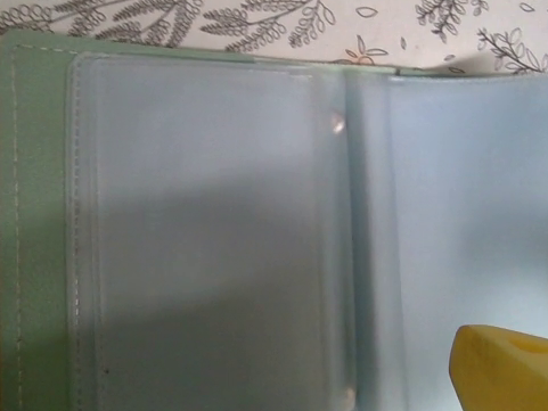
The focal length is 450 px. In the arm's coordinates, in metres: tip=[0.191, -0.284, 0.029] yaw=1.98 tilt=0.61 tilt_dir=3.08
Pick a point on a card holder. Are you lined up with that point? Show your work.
Card holder: pixel (231, 255)
Where the gripper would land if it went straight down: (219, 338)
Error right in the picture ≈ 0.004 m
Error up in the picture ≈ 0.019 m
Picture right, in the arm's axes = (cos(yaw), sin(yaw)) = (cos(1.98), sin(1.98)) = (-0.398, 0.917)
Picture up, in the arm's axes = (-sin(yaw), cos(yaw)) = (-0.917, -0.398)
Move = error right × picture right + error up × picture up = 0.004 × (-0.398, 0.917) + 0.019 × (-0.917, -0.398) = (-0.019, -0.004) m
Goal = tip + move = (0.191, -0.284) + (-0.019, -0.004) = (0.172, -0.288) m
Length of the move = √((-0.019)² + (-0.004)²) = 0.019 m
Lined up (within 0.02 m)? 0.019 < 0.02, so yes
